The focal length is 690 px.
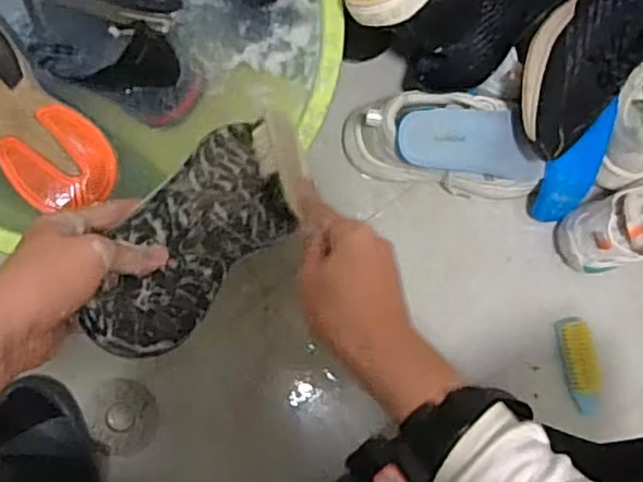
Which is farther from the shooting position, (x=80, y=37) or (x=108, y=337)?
(x=80, y=37)

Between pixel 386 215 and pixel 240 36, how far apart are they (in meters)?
0.279

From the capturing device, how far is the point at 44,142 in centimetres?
64.9

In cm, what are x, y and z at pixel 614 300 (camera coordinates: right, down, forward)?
(37.1, 7.5, 87.4)

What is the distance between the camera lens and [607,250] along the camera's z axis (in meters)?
0.785

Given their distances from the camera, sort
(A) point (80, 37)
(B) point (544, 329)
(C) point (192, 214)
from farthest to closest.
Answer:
(B) point (544, 329), (A) point (80, 37), (C) point (192, 214)

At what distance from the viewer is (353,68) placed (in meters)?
0.853

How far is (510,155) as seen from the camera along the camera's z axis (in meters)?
0.802

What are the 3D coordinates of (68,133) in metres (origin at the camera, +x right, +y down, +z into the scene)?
(-0.240, -0.102, 0.651)

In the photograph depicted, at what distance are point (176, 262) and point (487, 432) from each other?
24.0 cm

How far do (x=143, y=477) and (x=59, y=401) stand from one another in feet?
0.419

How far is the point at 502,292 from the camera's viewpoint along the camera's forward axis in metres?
0.849

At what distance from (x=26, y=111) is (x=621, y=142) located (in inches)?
25.32

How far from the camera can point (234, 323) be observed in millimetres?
812

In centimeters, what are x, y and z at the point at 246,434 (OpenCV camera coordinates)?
(-8.7, 22.7, 80.6)

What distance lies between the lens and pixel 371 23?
650 mm

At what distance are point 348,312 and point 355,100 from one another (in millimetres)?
456

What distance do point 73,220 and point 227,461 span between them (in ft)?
1.466

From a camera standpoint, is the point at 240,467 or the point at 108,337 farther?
the point at 240,467

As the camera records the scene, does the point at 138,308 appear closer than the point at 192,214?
Yes

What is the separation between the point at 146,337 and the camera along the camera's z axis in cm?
46.0

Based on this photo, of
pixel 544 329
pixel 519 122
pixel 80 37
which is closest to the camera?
pixel 80 37

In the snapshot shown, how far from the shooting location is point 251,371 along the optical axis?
2.667 feet
